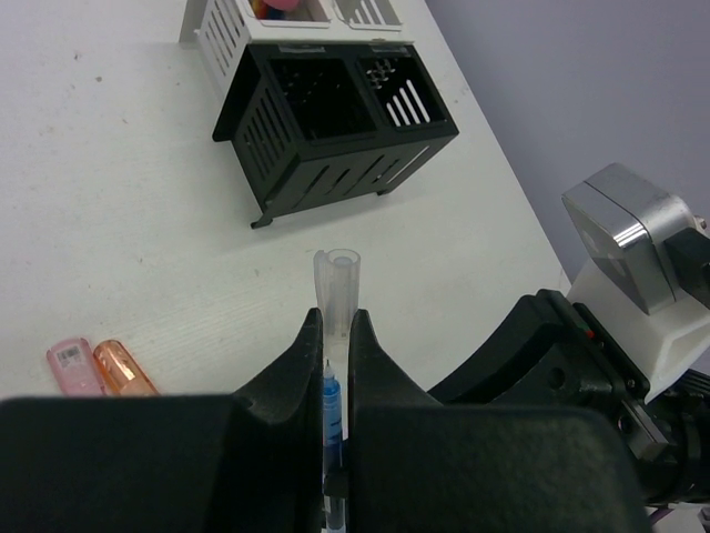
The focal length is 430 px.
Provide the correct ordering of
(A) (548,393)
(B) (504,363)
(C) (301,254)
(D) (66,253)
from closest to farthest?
(A) (548,393)
(B) (504,363)
(D) (66,253)
(C) (301,254)

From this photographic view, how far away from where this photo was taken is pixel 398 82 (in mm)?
455

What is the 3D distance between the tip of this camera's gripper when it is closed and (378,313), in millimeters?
324

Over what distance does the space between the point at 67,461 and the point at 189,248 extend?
38.6cm

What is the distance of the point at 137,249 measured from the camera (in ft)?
1.209

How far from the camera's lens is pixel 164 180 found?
401mm

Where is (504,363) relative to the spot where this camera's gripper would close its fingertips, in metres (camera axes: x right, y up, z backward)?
(0.067, -0.014, -0.029)

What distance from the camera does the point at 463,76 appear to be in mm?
708

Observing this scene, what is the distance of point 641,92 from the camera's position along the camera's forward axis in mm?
569

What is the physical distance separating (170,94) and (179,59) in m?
0.049

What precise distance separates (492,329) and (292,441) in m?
0.517

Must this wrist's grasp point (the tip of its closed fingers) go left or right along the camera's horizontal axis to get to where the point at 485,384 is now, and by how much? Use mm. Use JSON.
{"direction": "right", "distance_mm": 60}

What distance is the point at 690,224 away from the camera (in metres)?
0.127

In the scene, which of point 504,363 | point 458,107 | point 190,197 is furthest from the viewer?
point 458,107

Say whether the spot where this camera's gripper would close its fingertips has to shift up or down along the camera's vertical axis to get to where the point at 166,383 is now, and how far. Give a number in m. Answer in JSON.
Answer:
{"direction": "down", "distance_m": 0.067}

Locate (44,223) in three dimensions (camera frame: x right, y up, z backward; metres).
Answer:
(-0.252, 0.037, -0.340)

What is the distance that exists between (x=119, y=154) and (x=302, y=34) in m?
0.195

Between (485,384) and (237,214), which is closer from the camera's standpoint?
(485,384)

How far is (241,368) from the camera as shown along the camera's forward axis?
0.379 m

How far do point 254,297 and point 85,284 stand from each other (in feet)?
0.448

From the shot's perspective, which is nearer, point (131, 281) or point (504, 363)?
point (504, 363)

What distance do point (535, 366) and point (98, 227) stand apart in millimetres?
355

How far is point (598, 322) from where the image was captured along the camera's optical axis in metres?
0.171

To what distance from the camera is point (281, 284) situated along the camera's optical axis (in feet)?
1.394

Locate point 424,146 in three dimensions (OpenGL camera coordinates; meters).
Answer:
(0.061, 0.120, -0.420)

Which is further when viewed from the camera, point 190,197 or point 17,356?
point 190,197

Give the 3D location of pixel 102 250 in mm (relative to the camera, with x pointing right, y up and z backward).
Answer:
(-214, 16, -355)
